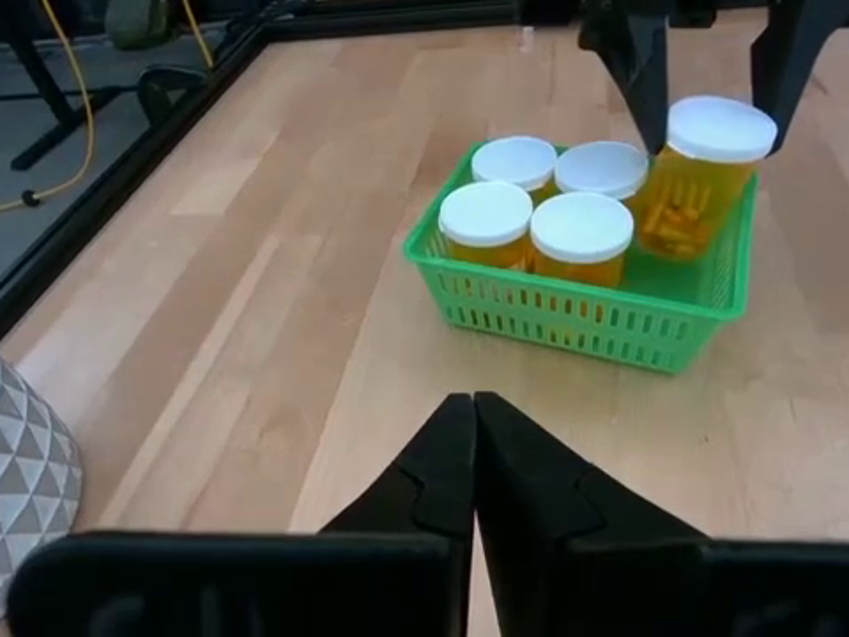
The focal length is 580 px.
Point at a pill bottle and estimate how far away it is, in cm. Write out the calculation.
Position in the image: (722, 131)
Endpoints: (675, 257), (731, 100)
Size in pixels = √((731 - 675)² + (257 - 100)²) = 167 px
Actual size ≈ 7.5 cm
Depth = focal length · actual size / size in pixels = 580 · 7.5 / 167 = 26.0 cm
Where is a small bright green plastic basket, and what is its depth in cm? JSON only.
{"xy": [642, 324], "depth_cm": 25.4}
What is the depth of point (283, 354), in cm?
32.3
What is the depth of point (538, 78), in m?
0.515
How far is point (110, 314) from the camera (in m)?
0.370
